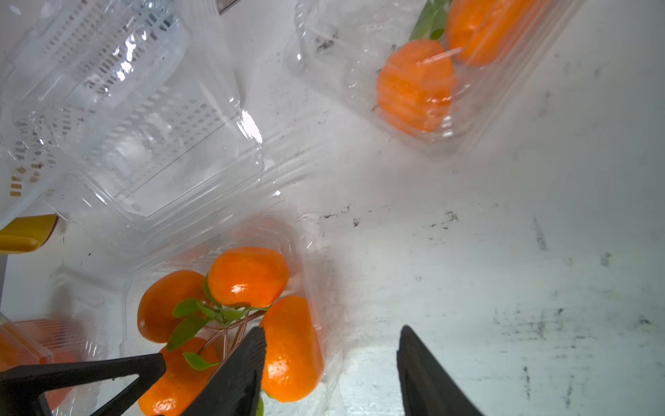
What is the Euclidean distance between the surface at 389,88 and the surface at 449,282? About 0.140 m.
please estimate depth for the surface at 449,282 About 0.174 m.
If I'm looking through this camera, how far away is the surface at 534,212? About 0.160 m.
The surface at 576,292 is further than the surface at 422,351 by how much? About 0.067 m.
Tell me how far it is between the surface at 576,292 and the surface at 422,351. About 0.140 m.
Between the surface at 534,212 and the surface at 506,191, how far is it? About 0.021 m.
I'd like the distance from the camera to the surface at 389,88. About 0.168 m.
